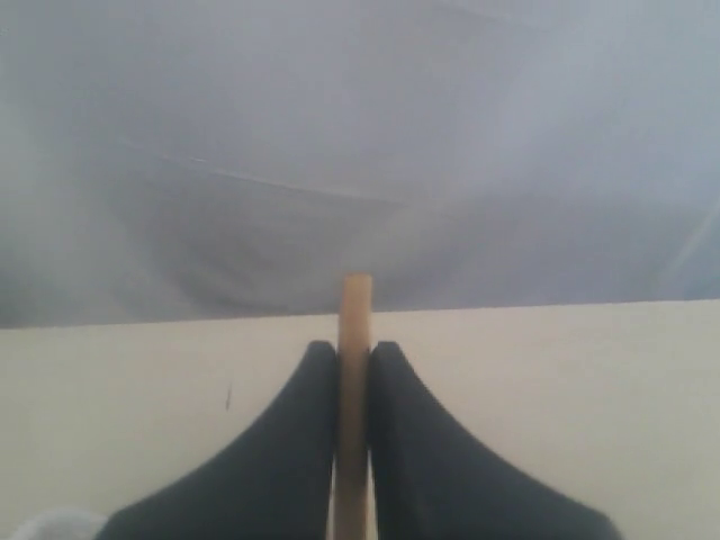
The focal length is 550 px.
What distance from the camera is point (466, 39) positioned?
0.64 metres

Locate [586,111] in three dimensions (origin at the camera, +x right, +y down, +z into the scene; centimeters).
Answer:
(29.6, -17.3, 72.6)

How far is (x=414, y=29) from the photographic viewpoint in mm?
624

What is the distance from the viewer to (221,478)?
64 millimetres

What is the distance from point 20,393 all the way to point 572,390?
0.42 m

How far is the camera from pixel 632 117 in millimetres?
742

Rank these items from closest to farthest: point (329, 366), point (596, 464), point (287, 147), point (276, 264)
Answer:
1. point (329, 366)
2. point (596, 464)
3. point (287, 147)
4. point (276, 264)

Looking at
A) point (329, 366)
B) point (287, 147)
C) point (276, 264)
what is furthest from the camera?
point (276, 264)

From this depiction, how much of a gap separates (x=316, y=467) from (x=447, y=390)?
0.39 meters

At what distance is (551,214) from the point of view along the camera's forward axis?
0.84 meters

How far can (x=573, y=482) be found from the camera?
0.41 m

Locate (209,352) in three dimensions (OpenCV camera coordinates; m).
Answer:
(-0.113, 0.082, 0.421)

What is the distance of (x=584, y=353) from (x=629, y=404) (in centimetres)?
5.6

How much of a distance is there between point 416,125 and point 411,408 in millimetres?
648

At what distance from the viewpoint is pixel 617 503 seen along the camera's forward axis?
406 millimetres

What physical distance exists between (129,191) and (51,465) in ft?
1.41

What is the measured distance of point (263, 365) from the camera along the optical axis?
0.42 meters

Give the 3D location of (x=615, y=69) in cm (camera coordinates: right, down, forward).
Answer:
(31.7, -21.7, 68.9)

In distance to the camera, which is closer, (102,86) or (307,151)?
(102,86)

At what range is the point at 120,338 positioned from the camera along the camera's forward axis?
413mm

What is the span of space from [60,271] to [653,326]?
28.78 inches

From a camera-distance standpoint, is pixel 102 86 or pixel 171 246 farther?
pixel 171 246

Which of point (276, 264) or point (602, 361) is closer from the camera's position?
point (602, 361)
